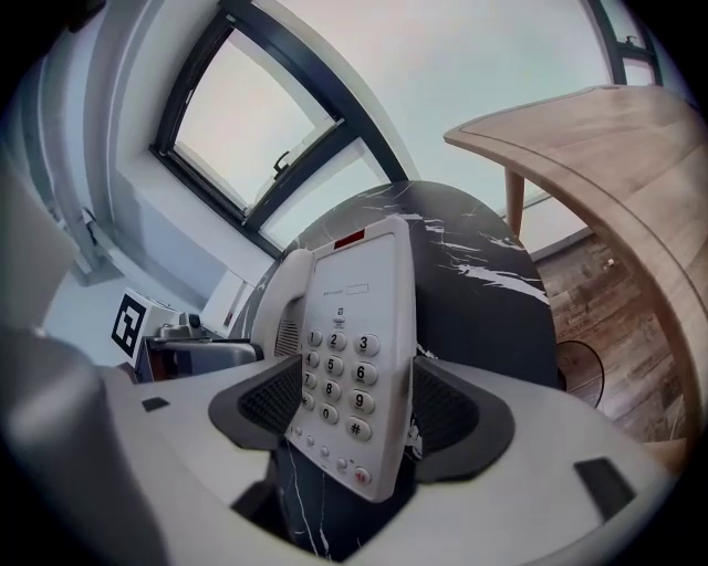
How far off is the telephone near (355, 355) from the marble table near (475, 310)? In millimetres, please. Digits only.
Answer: 102
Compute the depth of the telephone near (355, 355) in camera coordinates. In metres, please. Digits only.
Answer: 0.107
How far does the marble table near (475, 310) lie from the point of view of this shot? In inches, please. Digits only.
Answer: 4.7
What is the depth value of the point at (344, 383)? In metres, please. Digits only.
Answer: 0.104
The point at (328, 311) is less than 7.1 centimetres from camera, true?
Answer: No.
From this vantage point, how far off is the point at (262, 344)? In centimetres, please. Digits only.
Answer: 13.7
